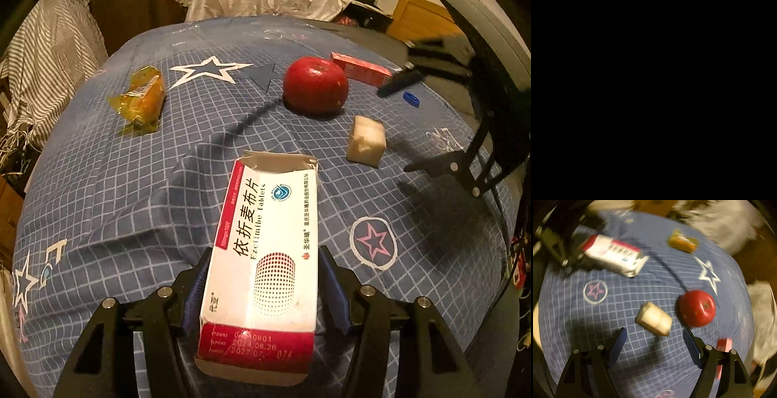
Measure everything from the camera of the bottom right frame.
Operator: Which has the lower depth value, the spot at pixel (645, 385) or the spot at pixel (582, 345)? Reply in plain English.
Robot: Of the spot at pixel (645, 385) and the spot at pixel (582, 345), the camera is closer to the spot at pixel (582, 345).
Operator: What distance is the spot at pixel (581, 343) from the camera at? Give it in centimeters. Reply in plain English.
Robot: Along the camera's viewing axis, the spot at pixel (581, 343) is 13.2 centimeters out.
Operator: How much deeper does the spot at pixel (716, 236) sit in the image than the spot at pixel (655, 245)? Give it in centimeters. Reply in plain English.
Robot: With the spot at pixel (655, 245) set to zero depth, the spot at pixel (716, 236) sits at 55.2 centimeters.
